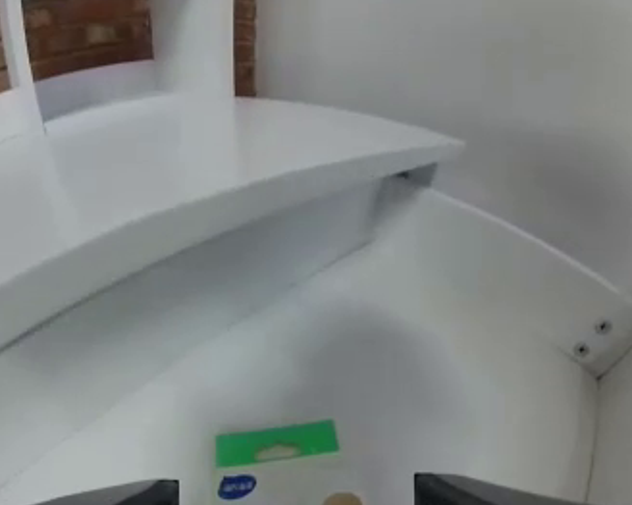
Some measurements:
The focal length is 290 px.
How far is the point at (78, 482) from where the picture was taken (m)?
~0.112 m
Depth check: is the point at (313, 328) in front of the point at (330, 282) from the camera's point of view?
Yes
Any idea how far the point at (313, 328) is from the point at (78, 482) (m)?
~0.212 m
The point at (330, 282) and the point at (243, 419): distance (m)?
~0.166 m
Need depth of the point at (359, 413) from the camera. In m, please.
~0.177 m
Please tell me the depth of the point at (243, 419) as seen from the camera. In m, please.
~0.166 m
Is the gap between the camera and the point at (299, 78) smaller than 2 m?
Yes
Check whether the distance from the camera to the point at (542, 170) is below 0.8 m.
Yes
